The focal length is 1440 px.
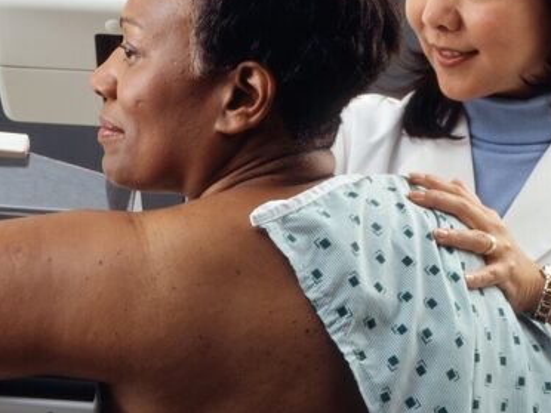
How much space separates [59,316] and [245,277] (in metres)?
0.15

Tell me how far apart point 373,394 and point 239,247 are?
0.51ft

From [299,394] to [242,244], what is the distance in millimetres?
130

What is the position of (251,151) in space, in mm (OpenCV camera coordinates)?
(-21, -47, 1243)

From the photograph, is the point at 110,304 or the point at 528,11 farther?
the point at 528,11

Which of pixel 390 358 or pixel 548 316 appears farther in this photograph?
pixel 548 316

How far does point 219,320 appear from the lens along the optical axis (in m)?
1.13

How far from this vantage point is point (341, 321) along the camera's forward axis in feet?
3.72

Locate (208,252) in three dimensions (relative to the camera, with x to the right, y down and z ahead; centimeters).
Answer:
(-5, 4, 113)

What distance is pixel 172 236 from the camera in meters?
1.14

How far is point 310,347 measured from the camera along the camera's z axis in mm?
1156

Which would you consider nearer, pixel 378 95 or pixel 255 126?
pixel 255 126

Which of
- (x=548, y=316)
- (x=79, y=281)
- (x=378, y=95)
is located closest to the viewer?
(x=79, y=281)

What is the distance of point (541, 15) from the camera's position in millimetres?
1628

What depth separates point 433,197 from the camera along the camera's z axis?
4.19ft

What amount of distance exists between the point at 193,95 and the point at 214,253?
155mm

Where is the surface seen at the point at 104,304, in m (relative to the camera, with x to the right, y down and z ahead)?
(-0.13, 0.08, 1.12)

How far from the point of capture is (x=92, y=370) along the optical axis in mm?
1144

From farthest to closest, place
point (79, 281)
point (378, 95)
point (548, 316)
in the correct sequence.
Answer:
point (378, 95) → point (548, 316) → point (79, 281)

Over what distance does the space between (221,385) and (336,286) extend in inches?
4.8

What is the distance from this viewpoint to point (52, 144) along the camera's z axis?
318 centimetres

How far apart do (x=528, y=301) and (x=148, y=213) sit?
39 cm

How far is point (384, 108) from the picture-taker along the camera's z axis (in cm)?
180
